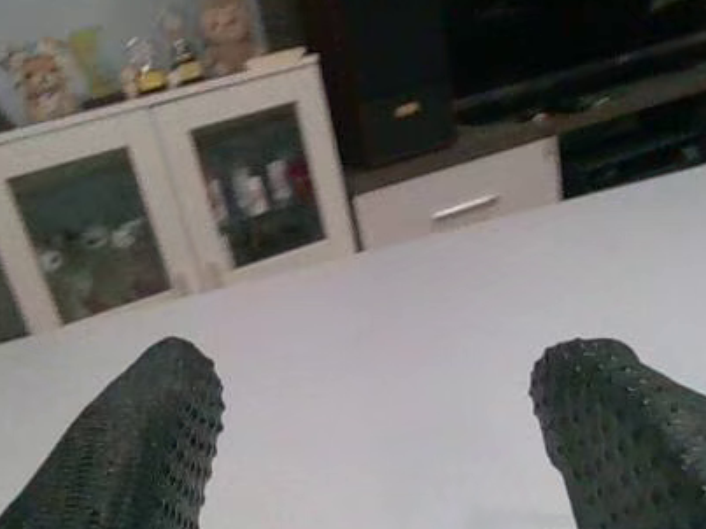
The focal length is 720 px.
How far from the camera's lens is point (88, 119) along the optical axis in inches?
42.75

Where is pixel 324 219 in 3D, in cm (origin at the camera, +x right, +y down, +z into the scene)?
(-4.8, -7.6, 124.2)

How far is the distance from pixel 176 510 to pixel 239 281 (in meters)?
1.154

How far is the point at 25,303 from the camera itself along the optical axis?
1094 millimetres

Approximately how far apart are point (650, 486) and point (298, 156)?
1.170 metres

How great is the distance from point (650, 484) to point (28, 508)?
0.202 feet

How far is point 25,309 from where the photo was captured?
1.095m

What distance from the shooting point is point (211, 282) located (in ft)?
3.929

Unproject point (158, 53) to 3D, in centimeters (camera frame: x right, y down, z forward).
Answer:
(-35.1, -38.0, 129.9)

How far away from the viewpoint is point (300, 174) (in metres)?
1.230

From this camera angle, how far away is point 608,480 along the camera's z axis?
83mm

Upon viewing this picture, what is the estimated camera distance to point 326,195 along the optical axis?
1234 millimetres

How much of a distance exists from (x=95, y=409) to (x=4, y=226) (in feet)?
3.641

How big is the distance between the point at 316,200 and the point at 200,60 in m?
0.349

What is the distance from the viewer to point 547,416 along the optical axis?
101 millimetres

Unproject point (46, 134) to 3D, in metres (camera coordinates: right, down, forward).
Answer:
(-0.460, -0.195, 1.065)

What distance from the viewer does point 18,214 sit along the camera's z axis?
3.524ft
